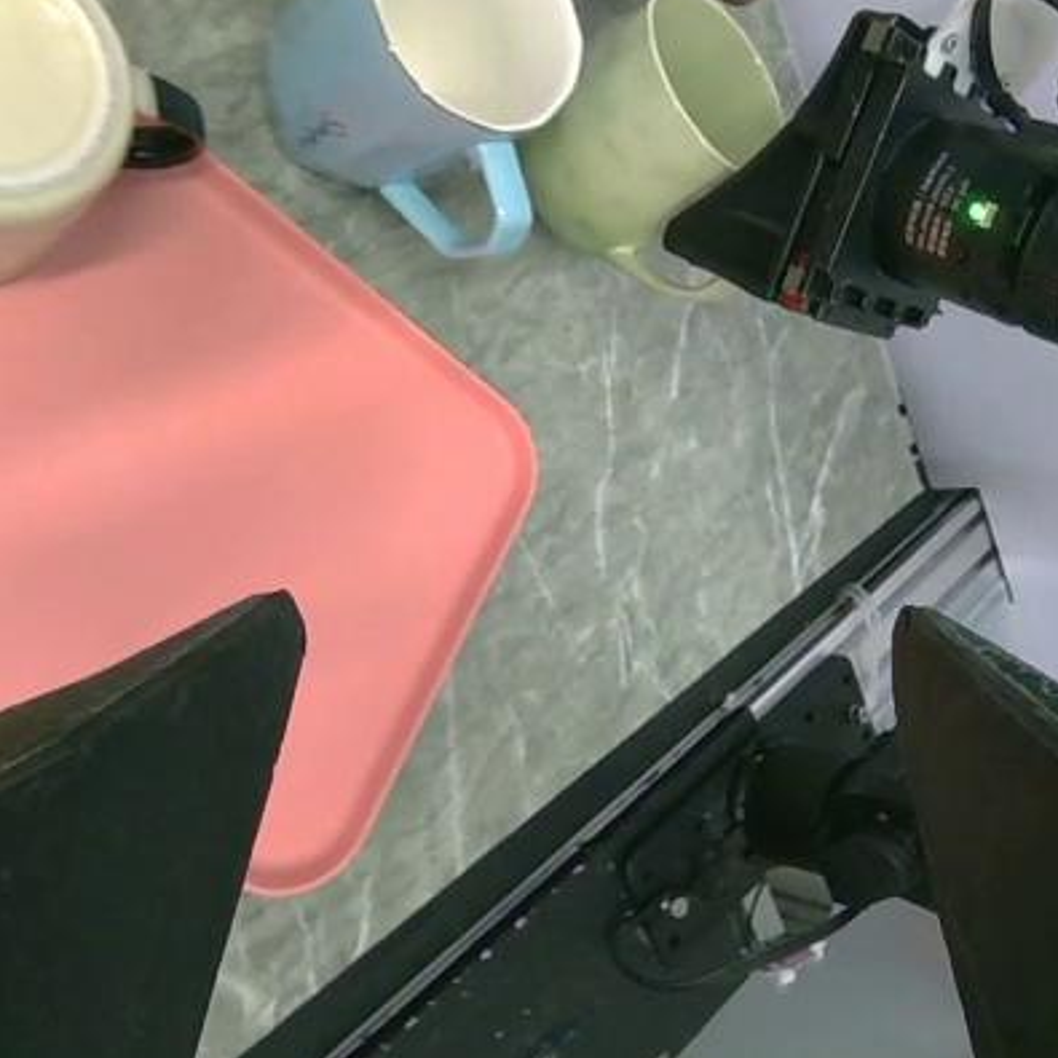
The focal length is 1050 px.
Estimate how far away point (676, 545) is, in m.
0.549
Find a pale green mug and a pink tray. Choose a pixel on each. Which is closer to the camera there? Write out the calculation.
Pale green mug: pixel (670, 108), depth ≈ 38.6 cm
Pink tray: pixel (44, 470), depth ≈ 34.9 cm
Comparison: 34.9 < 38.6
Closer to the camera: pink tray
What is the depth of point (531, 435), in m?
0.490
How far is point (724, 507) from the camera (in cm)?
57.6
